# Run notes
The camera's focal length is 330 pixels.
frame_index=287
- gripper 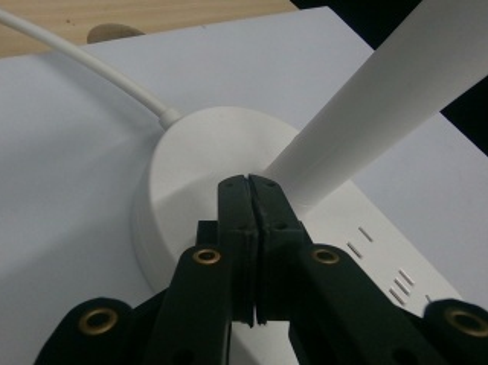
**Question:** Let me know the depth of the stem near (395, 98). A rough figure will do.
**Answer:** 83 mm

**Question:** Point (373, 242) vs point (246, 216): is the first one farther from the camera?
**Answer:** yes

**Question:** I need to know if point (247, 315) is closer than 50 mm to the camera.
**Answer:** no

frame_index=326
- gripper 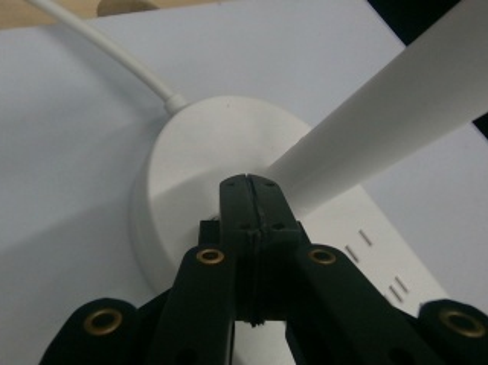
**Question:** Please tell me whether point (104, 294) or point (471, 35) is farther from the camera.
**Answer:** point (104, 294)

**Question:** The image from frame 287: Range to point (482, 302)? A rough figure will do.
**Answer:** 214 mm

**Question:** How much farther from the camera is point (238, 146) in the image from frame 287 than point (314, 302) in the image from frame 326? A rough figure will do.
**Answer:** 79 mm

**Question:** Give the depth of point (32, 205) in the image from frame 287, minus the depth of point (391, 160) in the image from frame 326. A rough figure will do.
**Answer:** 26 mm

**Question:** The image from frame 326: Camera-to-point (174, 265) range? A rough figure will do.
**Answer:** 96 mm

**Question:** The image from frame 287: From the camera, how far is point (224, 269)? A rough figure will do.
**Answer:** 65 mm

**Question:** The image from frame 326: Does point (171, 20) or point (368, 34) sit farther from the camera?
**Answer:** point (368, 34)

